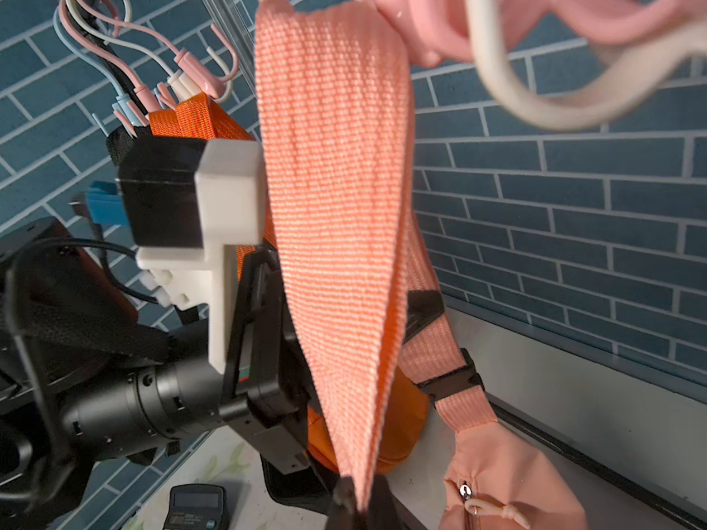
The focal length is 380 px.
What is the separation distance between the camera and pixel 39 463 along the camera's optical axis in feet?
0.557

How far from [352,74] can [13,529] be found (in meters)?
0.254

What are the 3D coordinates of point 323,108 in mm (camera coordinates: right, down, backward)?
(-6, -30, -78)

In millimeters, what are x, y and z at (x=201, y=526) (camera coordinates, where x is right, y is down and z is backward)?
(-228, 366, -551)

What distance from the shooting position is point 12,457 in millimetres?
170

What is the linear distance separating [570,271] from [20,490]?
54.4 cm

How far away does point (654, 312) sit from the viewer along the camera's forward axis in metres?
0.435

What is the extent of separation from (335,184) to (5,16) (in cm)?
67.8

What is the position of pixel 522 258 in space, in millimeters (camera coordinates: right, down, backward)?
(241, -8, -537)

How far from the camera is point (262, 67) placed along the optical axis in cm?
7.9

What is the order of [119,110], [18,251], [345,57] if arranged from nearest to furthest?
[345,57]
[18,251]
[119,110]

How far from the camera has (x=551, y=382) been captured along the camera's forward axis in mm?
517

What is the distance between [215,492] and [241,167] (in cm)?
59.8

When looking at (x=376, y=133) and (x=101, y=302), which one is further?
(x=101, y=302)

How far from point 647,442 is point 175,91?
602 mm

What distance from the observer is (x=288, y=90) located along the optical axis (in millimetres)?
78

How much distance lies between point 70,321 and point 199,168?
0.090m

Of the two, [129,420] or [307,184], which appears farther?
[129,420]

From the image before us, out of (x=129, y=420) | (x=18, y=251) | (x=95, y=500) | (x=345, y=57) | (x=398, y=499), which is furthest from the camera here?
(x=95, y=500)

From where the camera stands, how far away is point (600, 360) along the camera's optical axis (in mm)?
521

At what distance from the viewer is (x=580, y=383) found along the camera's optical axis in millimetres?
500

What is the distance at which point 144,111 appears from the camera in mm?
372

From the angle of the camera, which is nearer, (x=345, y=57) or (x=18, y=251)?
(x=345, y=57)
